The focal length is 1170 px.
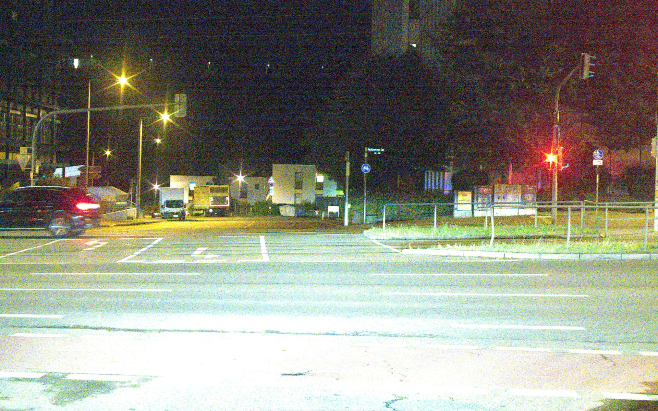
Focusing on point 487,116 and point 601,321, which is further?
point 487,116

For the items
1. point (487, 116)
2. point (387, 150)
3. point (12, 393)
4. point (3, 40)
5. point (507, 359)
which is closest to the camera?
point (12, 393)

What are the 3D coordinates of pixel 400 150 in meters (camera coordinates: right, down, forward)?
(3.64, -2.52, 58.05)

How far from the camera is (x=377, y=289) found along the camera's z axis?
18.0m

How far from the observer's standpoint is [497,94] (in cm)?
5194

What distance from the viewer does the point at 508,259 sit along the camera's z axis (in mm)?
23773

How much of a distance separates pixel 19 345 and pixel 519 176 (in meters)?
53.6

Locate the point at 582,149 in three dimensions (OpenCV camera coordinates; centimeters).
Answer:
(1108, -223, 5093)

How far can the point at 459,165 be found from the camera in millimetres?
63315

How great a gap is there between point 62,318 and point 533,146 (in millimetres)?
39846

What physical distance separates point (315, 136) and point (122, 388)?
70.4m

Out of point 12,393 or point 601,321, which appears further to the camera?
point 601,321

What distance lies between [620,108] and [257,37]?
88.1 feet

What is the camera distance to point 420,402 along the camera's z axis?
8792 mm

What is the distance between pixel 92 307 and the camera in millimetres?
15108

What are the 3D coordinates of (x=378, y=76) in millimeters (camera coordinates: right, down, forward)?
(2616, -6226, 58952)

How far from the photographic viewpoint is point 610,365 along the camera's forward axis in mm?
10846

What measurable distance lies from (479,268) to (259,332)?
371 inches

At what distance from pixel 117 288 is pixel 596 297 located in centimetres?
715

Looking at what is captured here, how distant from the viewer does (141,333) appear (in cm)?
1238

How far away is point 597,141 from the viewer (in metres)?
51.4

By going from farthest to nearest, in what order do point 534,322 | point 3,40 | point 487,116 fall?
1. point 3,40
2. point 487,116
3. point 534,322

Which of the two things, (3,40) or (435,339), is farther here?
(3,40)
